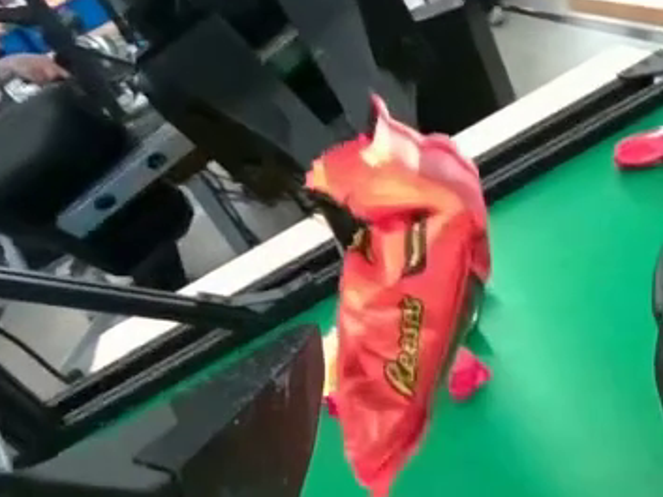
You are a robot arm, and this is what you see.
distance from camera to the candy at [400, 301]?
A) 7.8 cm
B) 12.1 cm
B) 12.1 cm
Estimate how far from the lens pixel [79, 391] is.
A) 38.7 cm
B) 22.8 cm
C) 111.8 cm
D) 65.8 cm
D) 65.8 cm
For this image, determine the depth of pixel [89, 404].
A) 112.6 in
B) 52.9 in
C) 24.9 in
C) 24.9 in
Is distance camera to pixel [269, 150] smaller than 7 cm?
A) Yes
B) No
B) No
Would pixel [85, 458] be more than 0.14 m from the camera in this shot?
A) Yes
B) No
B) No
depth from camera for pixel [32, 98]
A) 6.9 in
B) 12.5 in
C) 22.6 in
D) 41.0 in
A) 6.9 in
